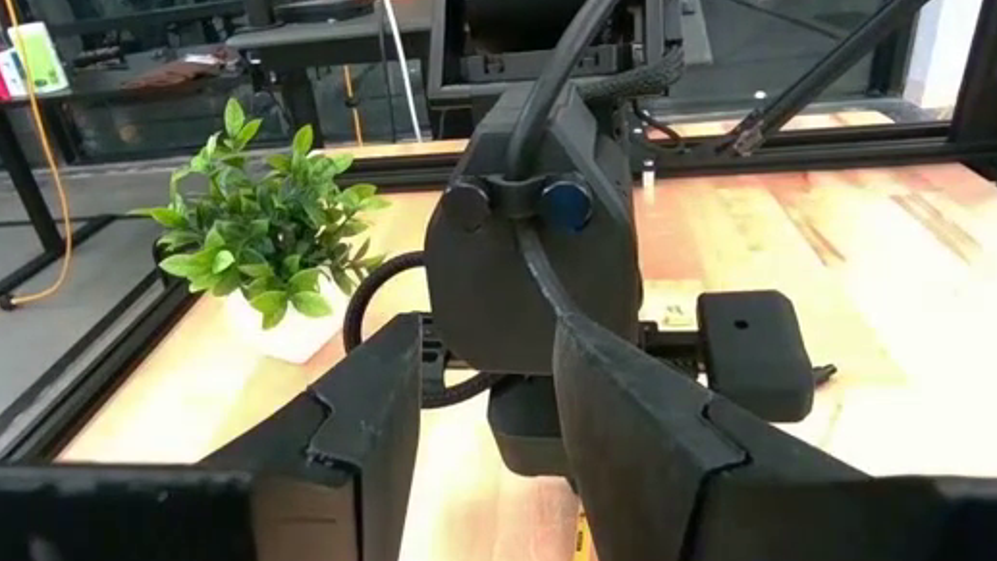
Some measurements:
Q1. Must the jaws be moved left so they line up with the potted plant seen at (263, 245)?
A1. Yes.

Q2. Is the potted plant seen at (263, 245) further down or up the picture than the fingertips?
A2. Up.

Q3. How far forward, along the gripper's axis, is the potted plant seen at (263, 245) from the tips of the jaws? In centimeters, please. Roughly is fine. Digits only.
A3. 29

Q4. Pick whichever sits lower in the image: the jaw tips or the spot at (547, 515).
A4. The spot at (547, 515).

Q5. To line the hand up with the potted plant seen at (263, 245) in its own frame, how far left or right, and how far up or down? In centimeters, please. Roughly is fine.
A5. left by 12 and down by 9

